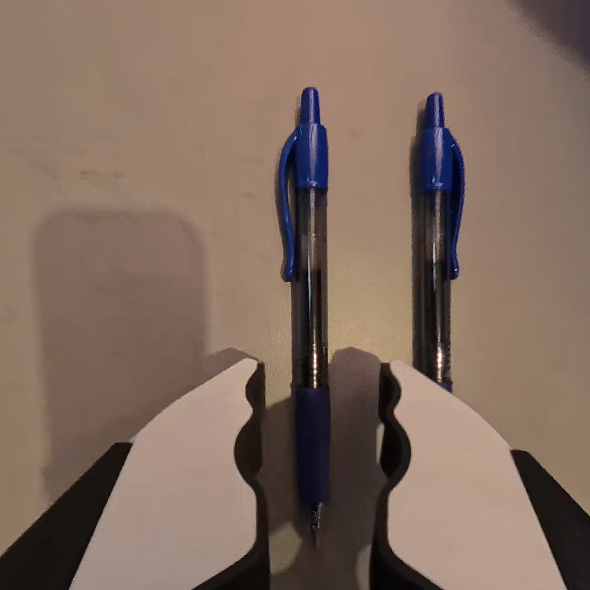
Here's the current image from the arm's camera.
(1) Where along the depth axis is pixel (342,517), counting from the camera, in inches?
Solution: about 5.9 inches
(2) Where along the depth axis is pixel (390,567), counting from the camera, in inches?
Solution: about 2.4 inches
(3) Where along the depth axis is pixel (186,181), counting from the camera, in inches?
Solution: about 6.1 inches
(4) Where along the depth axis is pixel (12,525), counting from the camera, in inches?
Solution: about 5.6 inches
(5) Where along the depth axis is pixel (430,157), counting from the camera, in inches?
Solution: about 6.0 inches
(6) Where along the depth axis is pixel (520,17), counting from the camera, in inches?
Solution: about 6.5 inches
